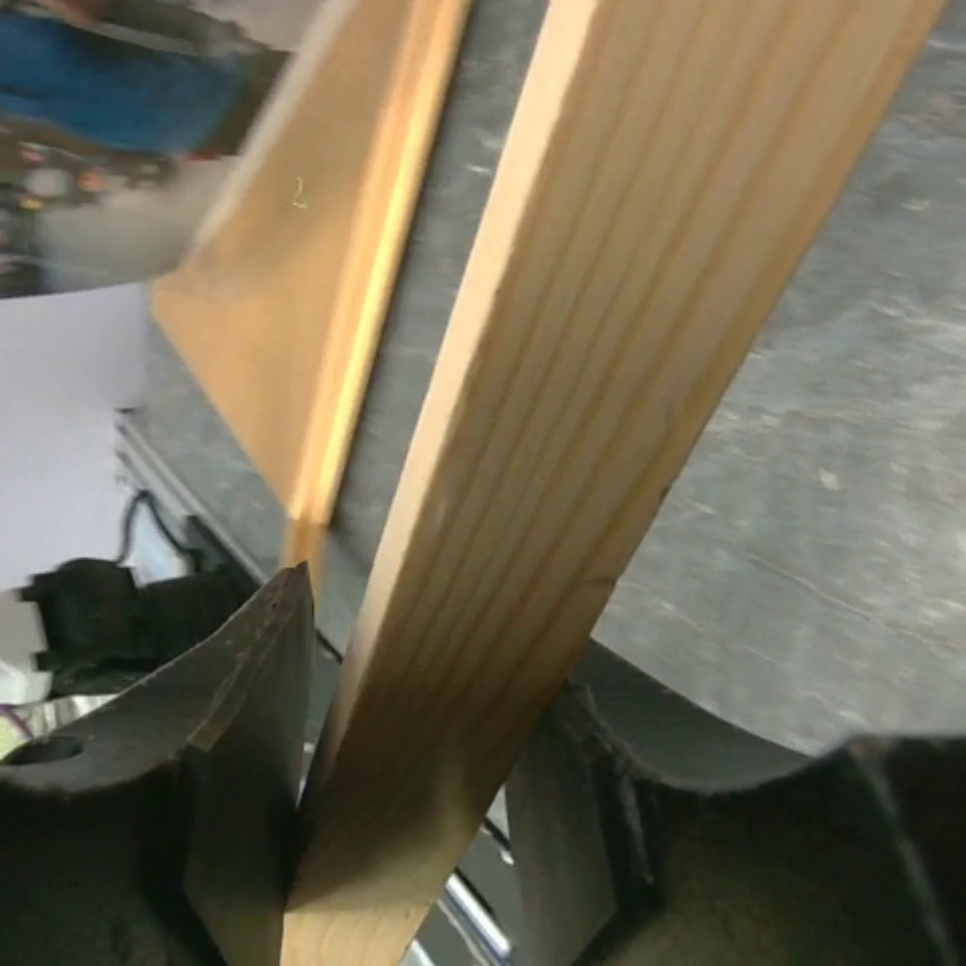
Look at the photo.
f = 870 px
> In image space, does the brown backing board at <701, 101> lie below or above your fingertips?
above
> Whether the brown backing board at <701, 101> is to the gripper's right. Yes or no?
yes
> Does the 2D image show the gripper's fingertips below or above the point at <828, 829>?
above
